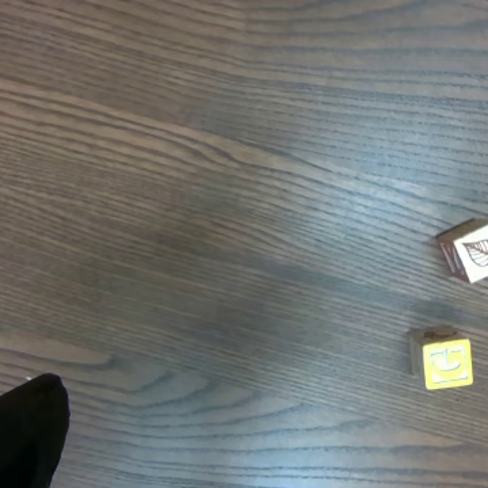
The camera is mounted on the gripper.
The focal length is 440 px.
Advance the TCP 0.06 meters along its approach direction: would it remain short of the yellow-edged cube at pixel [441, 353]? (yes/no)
Yes
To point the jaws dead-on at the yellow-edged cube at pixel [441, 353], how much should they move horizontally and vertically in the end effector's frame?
Right by 0.094 meters; down by 0.108 meters
